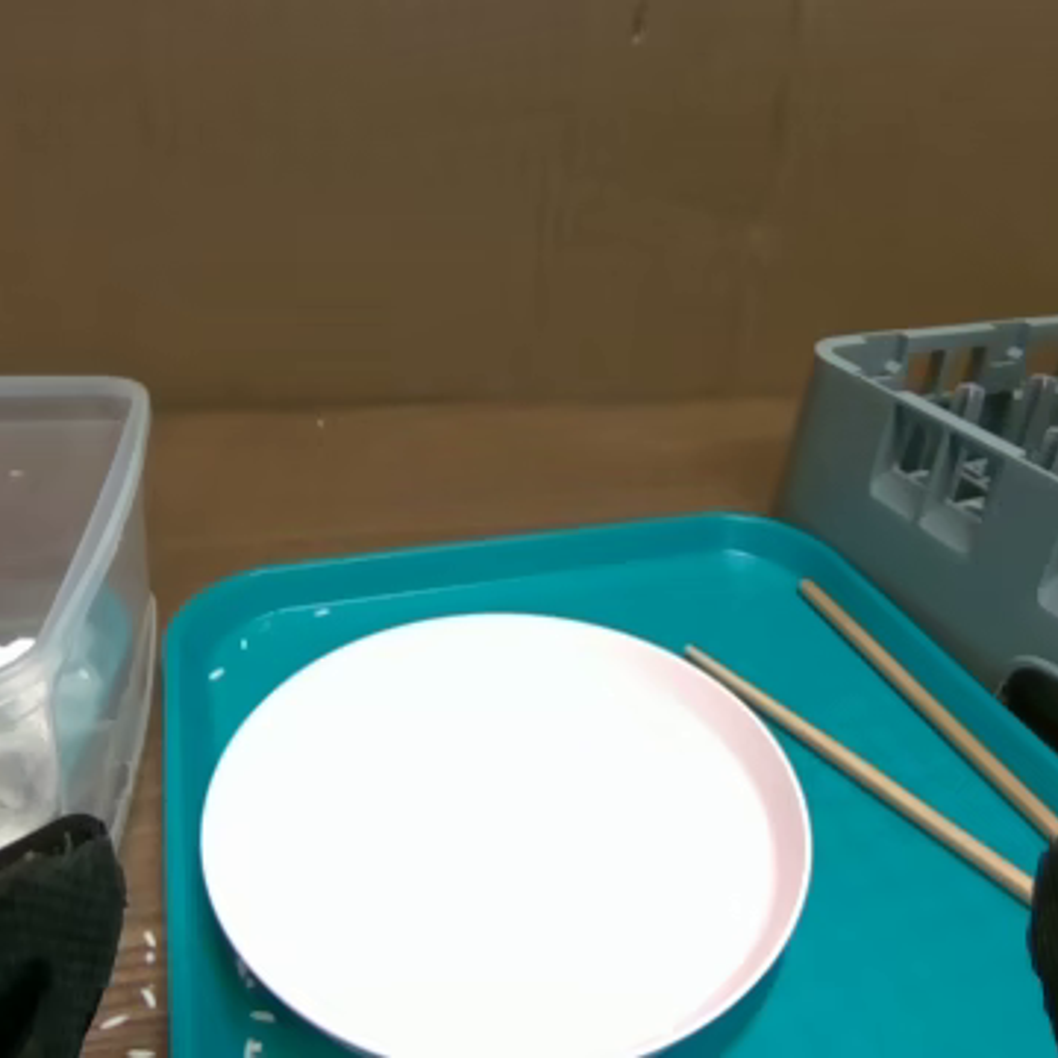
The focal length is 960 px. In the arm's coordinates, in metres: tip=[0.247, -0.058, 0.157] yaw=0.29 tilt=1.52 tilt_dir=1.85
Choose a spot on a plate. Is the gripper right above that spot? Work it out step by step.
Plate: pixel (506, 830)
Where the gripper would land: below the image
Gap right in the image ≈ -0.008 m
Gap up in the image ≈ 0.157 m
Image right, in the arm's axes = (cos(yaw), sin(yaw)) = (cos(0.29), sin(0.29)) = (0.958, 0.286)
Image up, in the arm's axes = (-sin(yaw), cos(yaw)) = (-0.286, 0.958)
Move = gap right × image right + gap up × image up = -0.008 × (0.958, 0.286) + 0.157 × (-0.286, 0.958) = (-0.053, 0.148) m
New position = tip + move = (0.247, -0.058) + (-0.053, 0.148) = (0.194, 0.090) m
Length of the move = √((-0.053)² + 0.148²) = 0.157 m
Lined up (within 0.02 m)? 0.157 ≥ 0.02, so no
